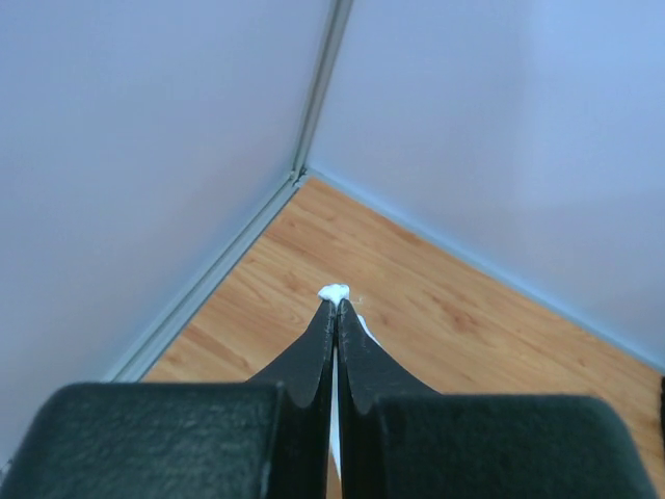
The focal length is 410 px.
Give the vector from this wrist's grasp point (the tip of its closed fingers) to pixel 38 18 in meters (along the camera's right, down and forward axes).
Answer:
(-0.190, -0.169, 0.106)

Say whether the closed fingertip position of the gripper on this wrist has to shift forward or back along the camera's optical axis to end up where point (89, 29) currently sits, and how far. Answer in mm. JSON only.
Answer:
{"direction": "forward", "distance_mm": 142}

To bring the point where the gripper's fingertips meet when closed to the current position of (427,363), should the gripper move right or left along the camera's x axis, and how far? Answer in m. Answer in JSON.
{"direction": "right", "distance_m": 0.163}

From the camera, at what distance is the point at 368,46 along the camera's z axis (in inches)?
27.77

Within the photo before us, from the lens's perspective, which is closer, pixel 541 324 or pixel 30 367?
pixel 30 367

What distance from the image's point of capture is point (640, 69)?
1.858 ft

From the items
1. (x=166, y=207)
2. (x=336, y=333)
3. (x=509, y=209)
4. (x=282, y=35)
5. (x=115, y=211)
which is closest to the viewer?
(x=336, y=333)

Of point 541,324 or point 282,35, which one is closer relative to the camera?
point 282,35

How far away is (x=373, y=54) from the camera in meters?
0.712

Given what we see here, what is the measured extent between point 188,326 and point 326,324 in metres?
0.606

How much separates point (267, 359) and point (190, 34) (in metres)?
0.476

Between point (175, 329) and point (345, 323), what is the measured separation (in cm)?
61.4

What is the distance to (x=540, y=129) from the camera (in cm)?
67.7

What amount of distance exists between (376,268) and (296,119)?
0.339m

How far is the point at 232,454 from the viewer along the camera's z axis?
0.097 ft

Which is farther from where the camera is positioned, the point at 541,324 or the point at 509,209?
the point at 541,324

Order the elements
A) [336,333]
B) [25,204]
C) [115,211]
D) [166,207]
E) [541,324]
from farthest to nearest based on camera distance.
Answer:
1. [541,324]
2. [166,207]
3. [115,211]
4. [25,204]
5. [336,333]

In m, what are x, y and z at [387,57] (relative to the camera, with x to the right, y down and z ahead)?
(0.083, -0.341, 0.706)

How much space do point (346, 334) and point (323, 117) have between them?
80.2 cm

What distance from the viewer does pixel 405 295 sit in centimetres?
81.5

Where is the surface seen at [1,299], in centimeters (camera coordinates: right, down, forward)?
(-29.3, 4.1, 34.7)

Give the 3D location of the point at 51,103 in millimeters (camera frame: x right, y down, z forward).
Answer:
(-211, -109, 293)

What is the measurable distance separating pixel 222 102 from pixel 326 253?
0.381m

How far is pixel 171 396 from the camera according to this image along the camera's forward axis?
32mm

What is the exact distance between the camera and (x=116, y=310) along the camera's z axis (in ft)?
1.765

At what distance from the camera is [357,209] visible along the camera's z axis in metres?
0.913

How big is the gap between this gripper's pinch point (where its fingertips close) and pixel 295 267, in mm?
637
